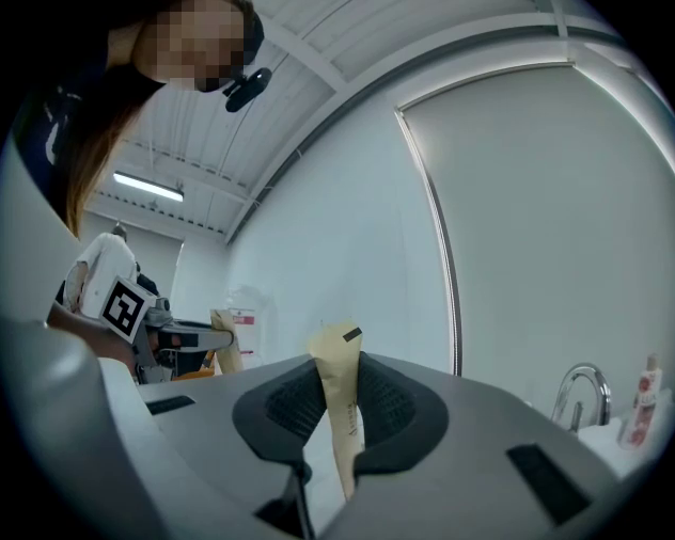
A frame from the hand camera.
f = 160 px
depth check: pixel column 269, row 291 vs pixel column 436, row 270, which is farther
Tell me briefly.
I think pixel column 269, row 291.
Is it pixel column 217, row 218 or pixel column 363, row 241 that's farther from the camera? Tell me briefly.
Pixel column 217, row 218, it's more distant.
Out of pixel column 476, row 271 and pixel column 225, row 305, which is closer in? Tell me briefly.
That would be pixel column 476, row 271.
